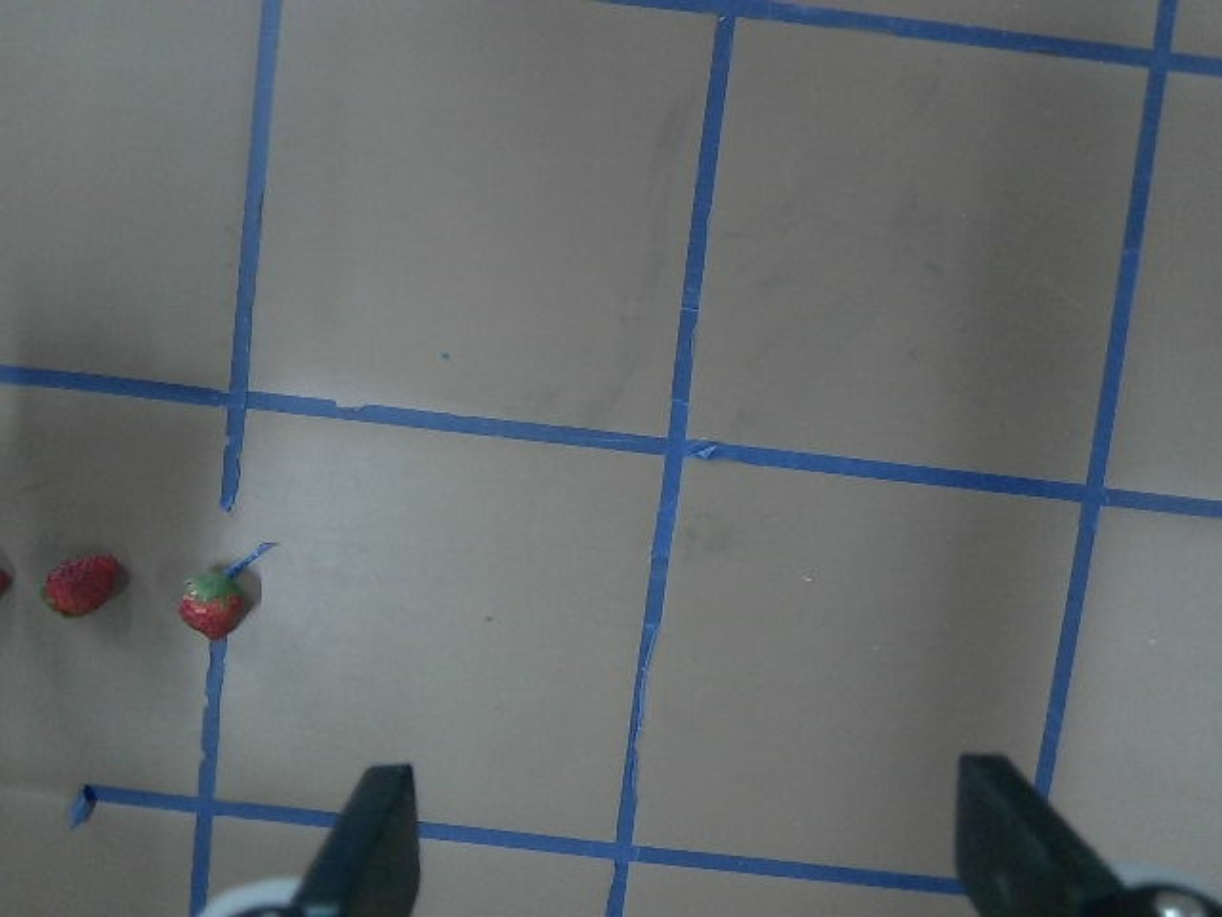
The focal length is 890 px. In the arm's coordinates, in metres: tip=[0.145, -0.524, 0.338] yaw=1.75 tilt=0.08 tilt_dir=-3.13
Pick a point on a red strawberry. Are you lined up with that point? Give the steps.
Red strawberry: pixel (79, 587)
Spot straight below the gripper: (635, 546)
Offset right in the picture ≈ -0.298 m
Offset up in the picture ≈ -0.012 m
Picture right, in the arm's axes = (cos(yaw), sin(yaw)) = (cos(1.75), sin(1.75)) = (-0.178, 0.984)
Picture up, in the arm's axes = (-sin(yaw), cos(yaw)) = (-0.984, -0.178)
Move = offset right × picture right + offset up × picture up = -0.298 × (-0.178, 0.984) + (-0.012) × (-0.984, -0.178) = (0.065, -0.291) m
Goal = tip + move = (0.145, -0.524) + (0.065, -0.291) = (0.210, -0.815) m
Length of the move = √(0.065² + (-0.291)²) = 0.298 m
Lined up (within 0.02 m)? 0.298 ≥ 0.02, so no
